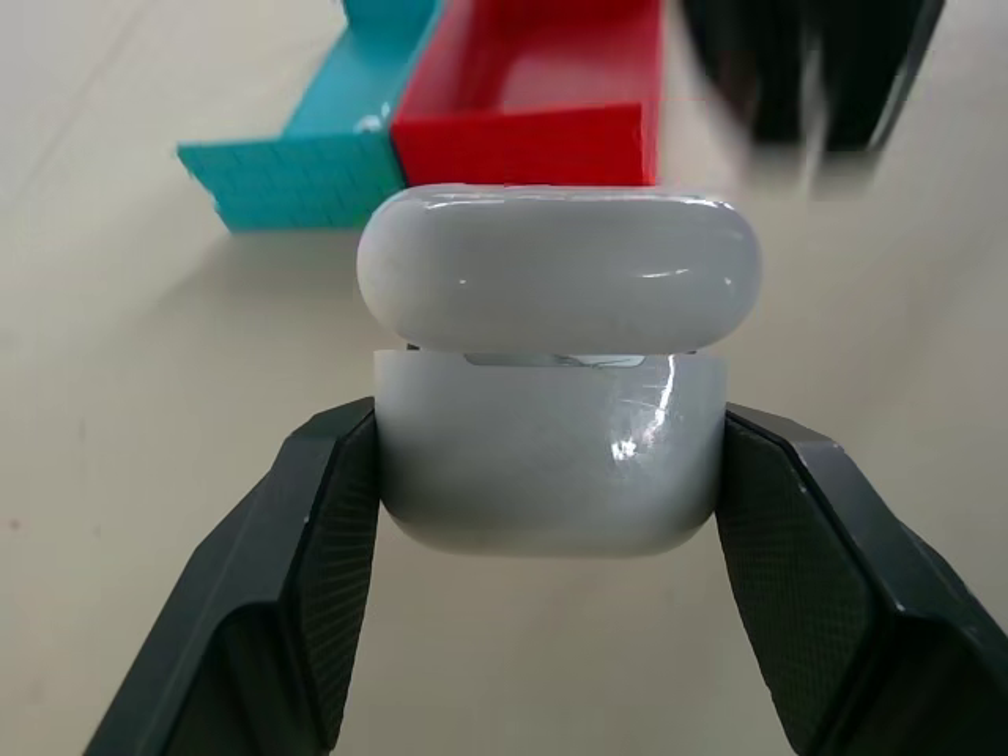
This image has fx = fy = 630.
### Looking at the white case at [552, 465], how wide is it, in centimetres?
5.0 cm

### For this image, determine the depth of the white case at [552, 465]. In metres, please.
0.083 m

